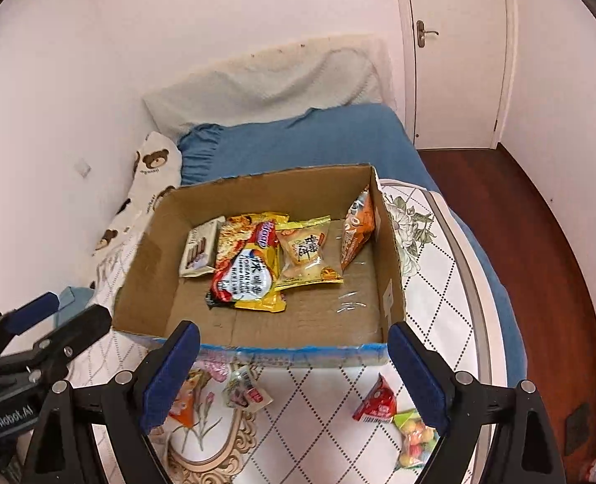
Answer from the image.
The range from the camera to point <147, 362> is 73mm.
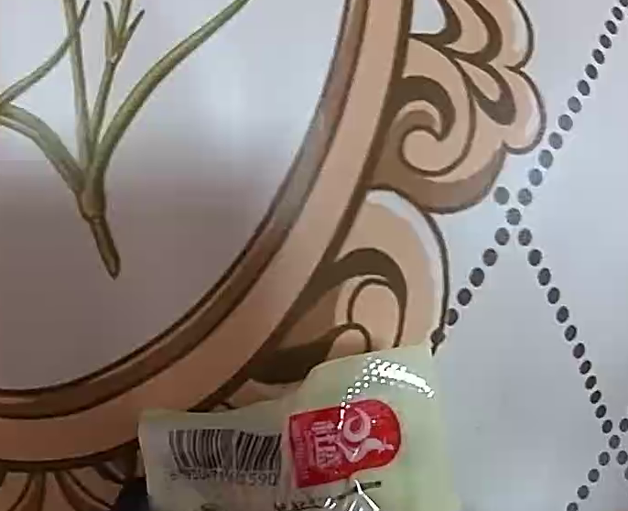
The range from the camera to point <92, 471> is 99mm.
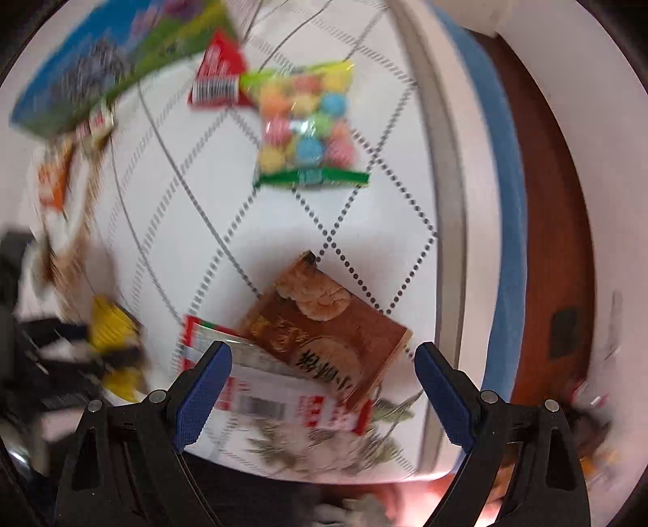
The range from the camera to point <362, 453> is 161mm.
